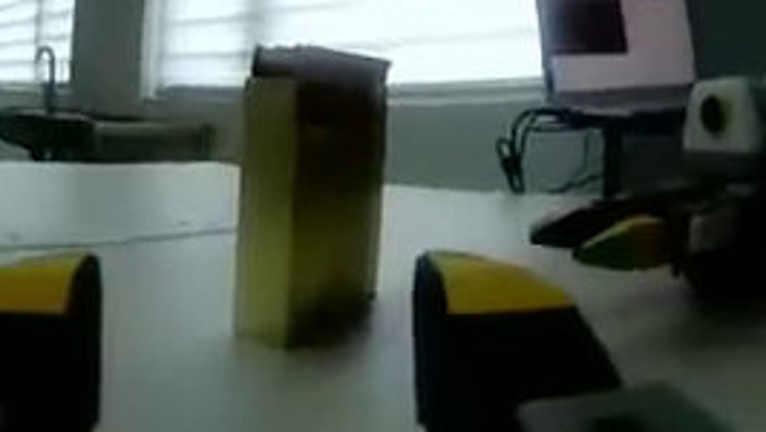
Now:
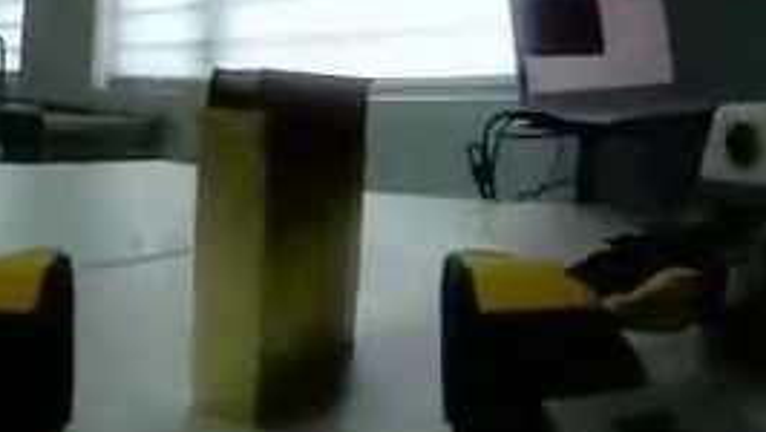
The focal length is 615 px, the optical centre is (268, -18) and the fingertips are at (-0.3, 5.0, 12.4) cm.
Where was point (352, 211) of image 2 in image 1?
[372, 185]
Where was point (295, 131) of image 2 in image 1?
[321, 96]
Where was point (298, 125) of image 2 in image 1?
[324, 89]
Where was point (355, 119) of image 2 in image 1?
[375, 92]
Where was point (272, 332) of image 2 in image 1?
[300, 284]
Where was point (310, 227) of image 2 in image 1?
[336, 196]
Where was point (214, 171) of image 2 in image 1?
[254, 156]
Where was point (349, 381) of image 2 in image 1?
[372, 322]
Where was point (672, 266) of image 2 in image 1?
[637, 215]
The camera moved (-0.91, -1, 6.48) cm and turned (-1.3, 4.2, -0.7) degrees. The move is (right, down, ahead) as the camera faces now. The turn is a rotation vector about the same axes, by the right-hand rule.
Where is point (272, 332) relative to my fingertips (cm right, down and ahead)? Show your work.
In image 1: (300, 284)
Lens distortion: too large to triangulate
Depth by eye ≈ 25.1 cm
Right of the camera ≈ 0.2 cm
Down from the camera ≈ 16.2 cm
From the fingertips = (right, down, depth) - fingertips = (0.2, 16.2, 25.1) - (-0.3, 5.0, 12.4) = (0.5, 11.2, 12.7) cm
Is that point where the fingertips would close? no
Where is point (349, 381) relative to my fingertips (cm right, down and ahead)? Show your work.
In image 1: (372, 322)
Lens distortion: too large to triangulate
Depth by eye ≈ 27.6 cm
Right of the camera ≈ 4.3 cm
Down from the camera ≈ 21.3 cm
From the fingertips = (right, down, depth) - fingertips = (4.3, 21.3, 27.6) - (-0.3, 5.0, 12.4) = (4.6, 16.3, 15.2) cm
Is that point where the fingertips would close? no
